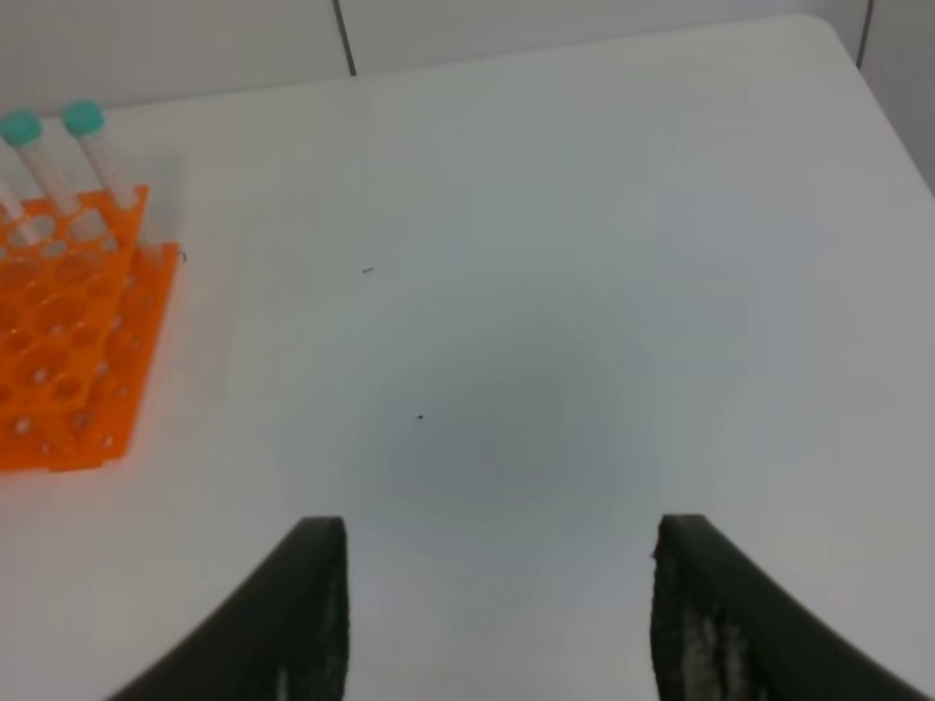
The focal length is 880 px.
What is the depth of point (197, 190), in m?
0.61
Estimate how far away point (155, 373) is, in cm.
50.7
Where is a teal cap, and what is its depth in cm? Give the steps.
Position in the image: (82, 117)
Edges: (66, 126), (100, 109)
Size in the image = sqrt((100 - 66)^2 + (126 - 109)^2) = 38 px
True size ≈ 2.0 cm
Depth = focal length * true size / size in the image = 880 * 2.0 / 38 = 46.3 cm
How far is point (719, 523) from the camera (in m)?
0.40
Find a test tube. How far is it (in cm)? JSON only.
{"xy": [24, 120], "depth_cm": 48.5}
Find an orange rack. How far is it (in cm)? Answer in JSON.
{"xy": [82, 303], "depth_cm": 47.7}
